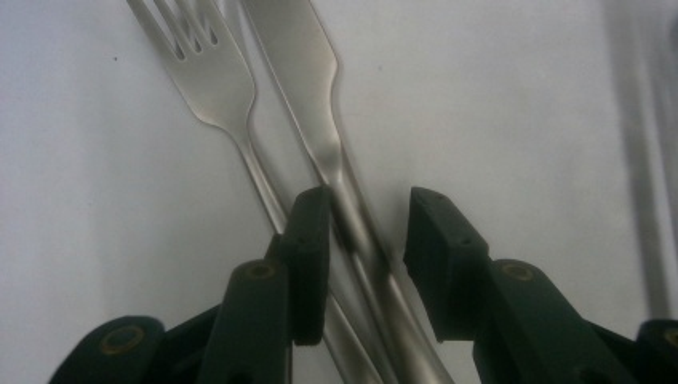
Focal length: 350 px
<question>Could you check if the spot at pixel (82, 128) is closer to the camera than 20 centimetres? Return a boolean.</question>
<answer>true</answer>
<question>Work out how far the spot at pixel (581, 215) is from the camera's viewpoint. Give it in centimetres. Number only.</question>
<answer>11</answer>
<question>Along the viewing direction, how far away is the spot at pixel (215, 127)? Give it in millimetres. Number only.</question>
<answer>113</answer>
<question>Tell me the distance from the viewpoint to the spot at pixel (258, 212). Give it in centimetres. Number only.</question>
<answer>11</answer>
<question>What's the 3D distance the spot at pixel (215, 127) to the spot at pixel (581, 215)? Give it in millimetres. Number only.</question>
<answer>124</answer>
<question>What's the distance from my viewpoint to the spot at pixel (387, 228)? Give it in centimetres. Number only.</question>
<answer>11</answer>
